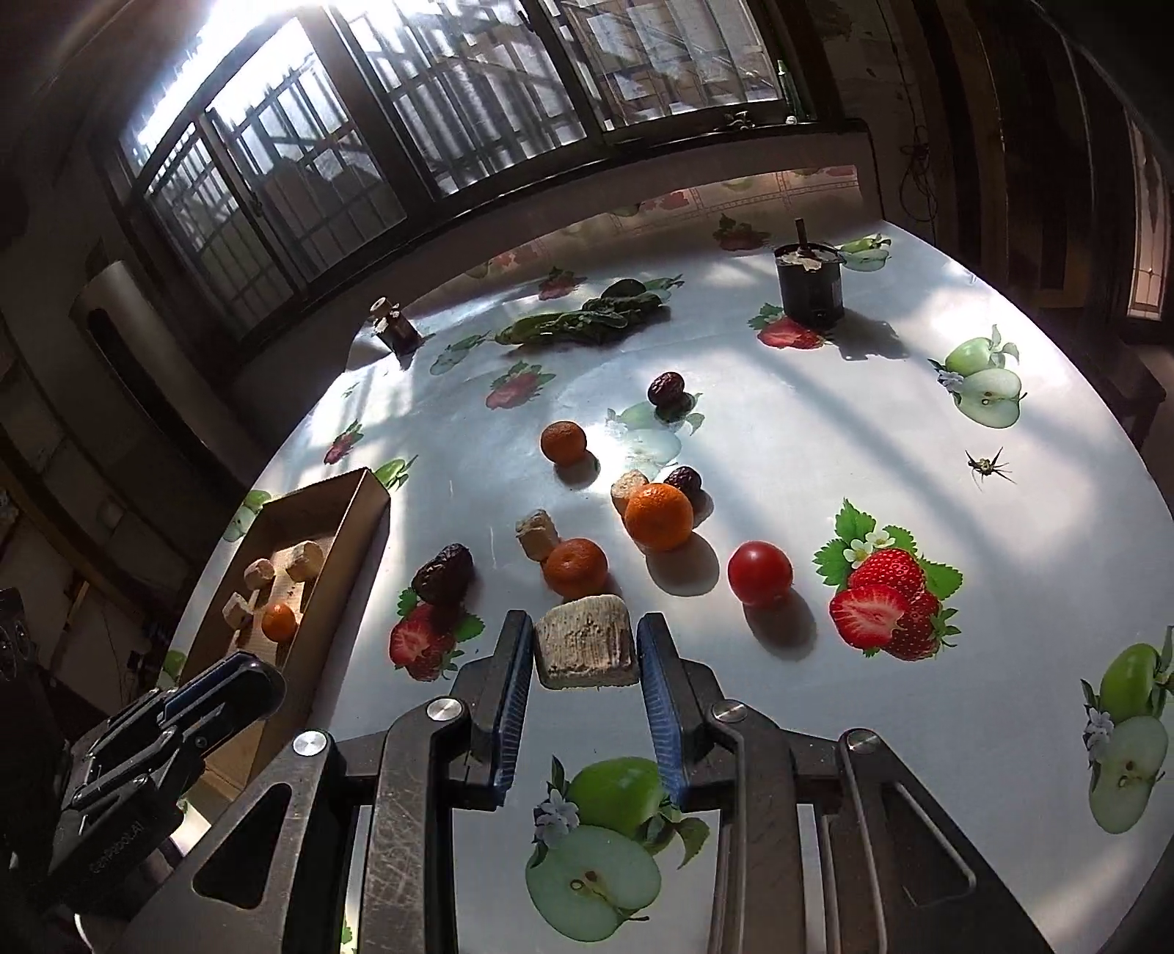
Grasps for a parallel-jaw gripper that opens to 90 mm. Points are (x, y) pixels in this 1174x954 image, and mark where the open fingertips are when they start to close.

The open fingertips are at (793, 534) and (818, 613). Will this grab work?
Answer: No

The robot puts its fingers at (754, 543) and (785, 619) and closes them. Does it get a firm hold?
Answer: Yes

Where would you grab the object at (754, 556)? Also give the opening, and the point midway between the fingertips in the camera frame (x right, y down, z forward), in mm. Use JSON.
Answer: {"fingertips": [[716, 590], [794, 556]], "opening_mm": 43, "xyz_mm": [86, 32, 206]}

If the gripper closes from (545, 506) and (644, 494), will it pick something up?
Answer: No

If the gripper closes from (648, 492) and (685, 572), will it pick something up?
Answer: Yes

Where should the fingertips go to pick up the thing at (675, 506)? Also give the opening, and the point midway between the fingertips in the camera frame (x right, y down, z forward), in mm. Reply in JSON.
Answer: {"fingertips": [[613, 549], [712, 511]], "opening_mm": 58, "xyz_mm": [46, 13, 242]}

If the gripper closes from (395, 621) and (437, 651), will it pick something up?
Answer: No

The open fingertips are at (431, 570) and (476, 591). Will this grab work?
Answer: Yes

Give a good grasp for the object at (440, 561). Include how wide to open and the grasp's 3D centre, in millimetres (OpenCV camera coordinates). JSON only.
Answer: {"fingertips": [[420, 619], [484, 544]], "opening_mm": 65, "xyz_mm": [-82, 48, 280]}

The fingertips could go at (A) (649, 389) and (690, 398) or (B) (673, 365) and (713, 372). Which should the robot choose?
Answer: A

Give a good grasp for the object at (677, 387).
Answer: [[642, 401], [693, 390]]

